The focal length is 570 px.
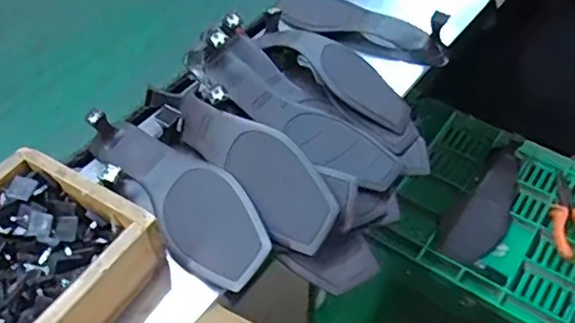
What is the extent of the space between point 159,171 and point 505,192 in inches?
20.01

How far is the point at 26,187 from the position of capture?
471 mm

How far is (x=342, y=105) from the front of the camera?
0.57 meters

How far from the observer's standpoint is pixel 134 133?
0.56 m

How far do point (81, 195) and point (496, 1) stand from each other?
707mm

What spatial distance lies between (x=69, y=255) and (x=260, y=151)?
178 millimetres

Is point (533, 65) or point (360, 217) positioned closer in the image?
point (360, 217)

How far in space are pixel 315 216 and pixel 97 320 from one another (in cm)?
19.0

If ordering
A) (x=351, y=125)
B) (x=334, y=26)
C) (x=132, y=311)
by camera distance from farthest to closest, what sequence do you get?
(x=334, y=26) → (x=351, y=125) → (x=132, y=311)

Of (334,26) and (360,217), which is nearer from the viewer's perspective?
(360,217)

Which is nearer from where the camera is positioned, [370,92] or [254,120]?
[254,120]

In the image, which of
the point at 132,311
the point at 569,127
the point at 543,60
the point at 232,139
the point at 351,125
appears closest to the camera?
the point at 132,311

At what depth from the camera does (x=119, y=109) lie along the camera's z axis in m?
0.65

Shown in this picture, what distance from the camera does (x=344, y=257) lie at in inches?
19.12

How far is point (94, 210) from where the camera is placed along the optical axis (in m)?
0.46

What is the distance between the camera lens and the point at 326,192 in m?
0.49

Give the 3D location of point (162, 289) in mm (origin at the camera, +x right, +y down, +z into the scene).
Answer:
(-106, 108, 481)

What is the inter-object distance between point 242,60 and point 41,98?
0.27 m

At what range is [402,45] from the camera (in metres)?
0.66

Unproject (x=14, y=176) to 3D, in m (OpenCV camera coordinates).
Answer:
(-0.228, 0.013, 0.477)

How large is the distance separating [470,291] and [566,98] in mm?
474

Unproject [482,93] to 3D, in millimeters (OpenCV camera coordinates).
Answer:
(370, -129, 1085)

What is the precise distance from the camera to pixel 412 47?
0.66m
